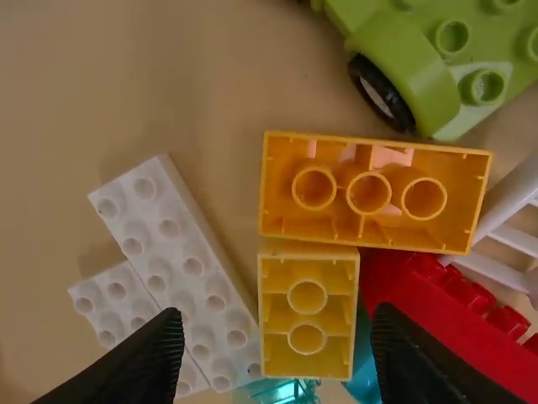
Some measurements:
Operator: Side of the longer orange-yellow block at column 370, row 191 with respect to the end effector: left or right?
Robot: Going by the photo, right.
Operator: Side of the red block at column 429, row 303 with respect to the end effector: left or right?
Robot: Going by the photo, right.
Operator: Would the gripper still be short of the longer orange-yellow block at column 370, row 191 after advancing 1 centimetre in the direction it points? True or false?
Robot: True
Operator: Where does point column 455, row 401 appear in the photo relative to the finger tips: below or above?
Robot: In the photo, point column 455, row 401 is below the finger tips.
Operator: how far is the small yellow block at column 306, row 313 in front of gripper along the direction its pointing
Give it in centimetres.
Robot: The small yellow block at column 306, row 313: 1.3 centimetres.
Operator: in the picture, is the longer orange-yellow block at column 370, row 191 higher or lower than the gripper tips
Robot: In the picture, the longer orange-yellow block at column 370, row 191 appears higher than the gripper tips.
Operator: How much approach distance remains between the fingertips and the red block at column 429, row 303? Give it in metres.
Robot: 0.008 metres more.
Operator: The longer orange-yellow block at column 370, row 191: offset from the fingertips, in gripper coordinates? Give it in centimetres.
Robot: The gripper should go 2.8 centimetres to the right, 3.2 centimetres up and 2.3 centimetres forward.
